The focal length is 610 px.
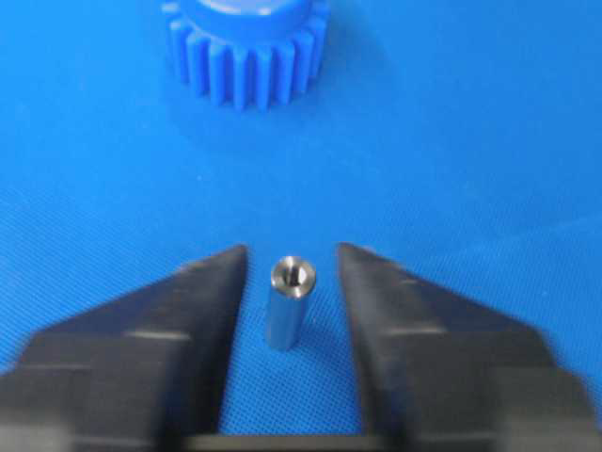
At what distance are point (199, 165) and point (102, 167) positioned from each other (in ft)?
0.115

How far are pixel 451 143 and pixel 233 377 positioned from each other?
0.157m

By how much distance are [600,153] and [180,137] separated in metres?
0.170

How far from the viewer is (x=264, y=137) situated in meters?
0.238

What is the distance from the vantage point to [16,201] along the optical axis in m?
0.213

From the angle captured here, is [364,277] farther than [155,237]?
No

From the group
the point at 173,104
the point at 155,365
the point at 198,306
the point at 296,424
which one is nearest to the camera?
the point at 155,365

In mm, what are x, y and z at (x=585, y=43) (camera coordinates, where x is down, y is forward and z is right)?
(-89, 284, 134)

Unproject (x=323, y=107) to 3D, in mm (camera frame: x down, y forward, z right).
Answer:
(-51, 249, 11)

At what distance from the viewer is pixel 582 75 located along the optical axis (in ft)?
0.895

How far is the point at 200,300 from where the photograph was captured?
106 millimetres

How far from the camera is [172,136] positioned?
0.768 feet

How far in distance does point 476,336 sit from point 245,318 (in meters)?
0.046

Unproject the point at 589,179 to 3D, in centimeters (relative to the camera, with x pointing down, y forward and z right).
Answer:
(-2.2, 24.3, 11.6)

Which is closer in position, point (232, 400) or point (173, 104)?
point (232, 400)

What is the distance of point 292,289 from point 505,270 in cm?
9.9

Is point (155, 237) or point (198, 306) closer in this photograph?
point (198, 306)

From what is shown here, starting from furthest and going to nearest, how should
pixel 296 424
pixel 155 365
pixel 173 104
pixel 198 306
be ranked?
pixel 173 104, pixel 296 424, pixel 198 306, pixel 155 365

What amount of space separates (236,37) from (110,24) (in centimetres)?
7.5

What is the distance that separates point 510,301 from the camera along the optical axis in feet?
0.695

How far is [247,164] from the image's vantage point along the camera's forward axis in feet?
0.758

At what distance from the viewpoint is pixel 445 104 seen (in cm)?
25.6

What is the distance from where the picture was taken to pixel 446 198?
232 millimetres
